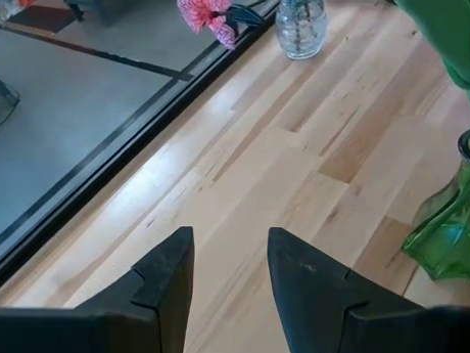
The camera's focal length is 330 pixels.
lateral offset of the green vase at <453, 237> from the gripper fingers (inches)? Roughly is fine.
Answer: Right: 7 in.
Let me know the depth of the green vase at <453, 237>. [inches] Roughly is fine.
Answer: 10 in.
